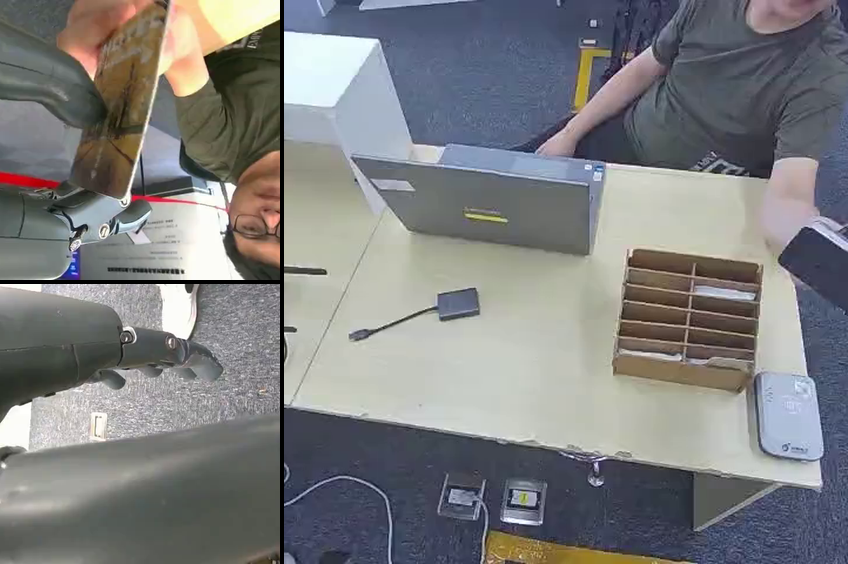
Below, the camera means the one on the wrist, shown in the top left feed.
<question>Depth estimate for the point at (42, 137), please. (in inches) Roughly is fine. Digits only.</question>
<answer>96</answer>
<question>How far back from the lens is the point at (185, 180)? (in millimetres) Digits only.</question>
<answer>4572</answer>
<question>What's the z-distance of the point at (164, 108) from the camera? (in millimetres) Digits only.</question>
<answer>2288</answer>
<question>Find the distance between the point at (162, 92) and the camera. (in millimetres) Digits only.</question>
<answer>2044</answer>
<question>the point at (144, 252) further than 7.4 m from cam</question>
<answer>no</answer>
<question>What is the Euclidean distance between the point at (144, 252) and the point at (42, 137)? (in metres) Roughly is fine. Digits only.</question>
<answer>3.46</answer>
